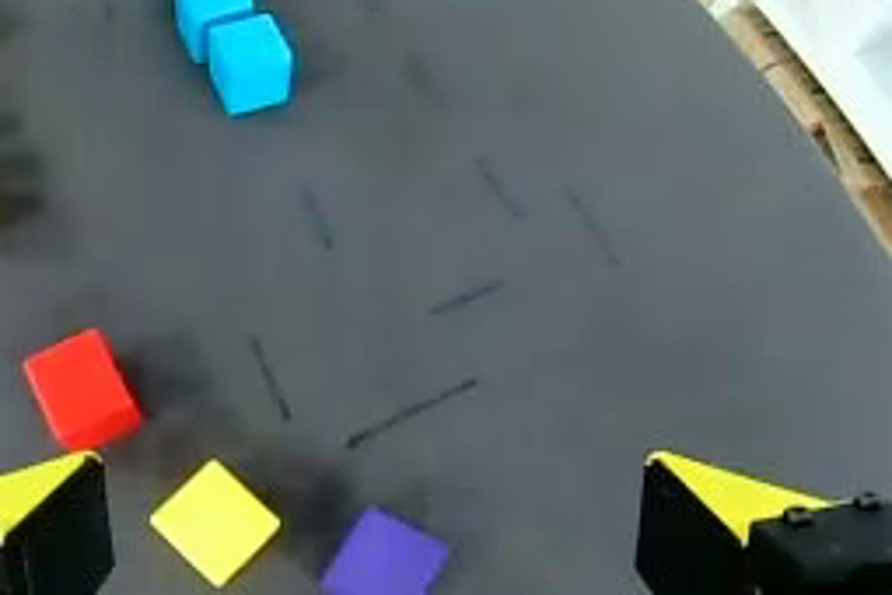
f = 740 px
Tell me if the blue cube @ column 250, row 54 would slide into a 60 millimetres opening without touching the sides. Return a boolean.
true
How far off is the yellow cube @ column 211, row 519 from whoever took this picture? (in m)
0.212 metres
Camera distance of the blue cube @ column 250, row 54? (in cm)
31.3 centimetres
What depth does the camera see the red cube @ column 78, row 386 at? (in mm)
225 millimetres
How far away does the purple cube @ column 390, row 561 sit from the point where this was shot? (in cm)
21.5 centimetres
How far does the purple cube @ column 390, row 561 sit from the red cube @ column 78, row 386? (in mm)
117 millimetres
